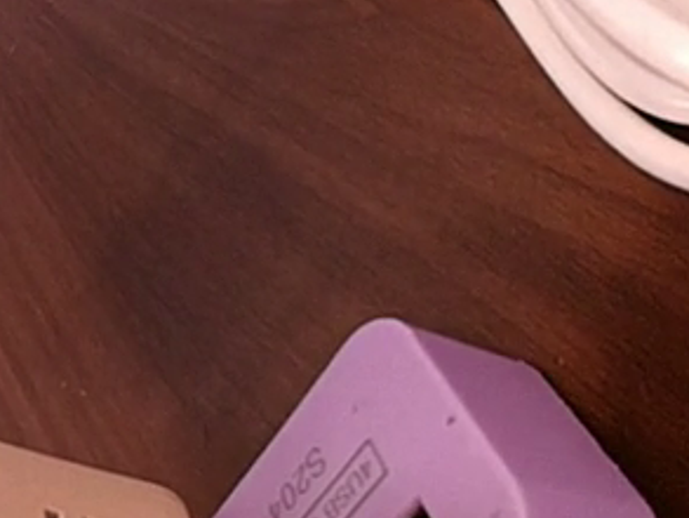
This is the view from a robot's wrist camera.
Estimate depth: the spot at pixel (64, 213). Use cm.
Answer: 24.1 cm
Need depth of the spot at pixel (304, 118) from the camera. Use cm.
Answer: 17.8 cm
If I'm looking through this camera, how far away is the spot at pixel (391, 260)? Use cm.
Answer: 15.5 cm
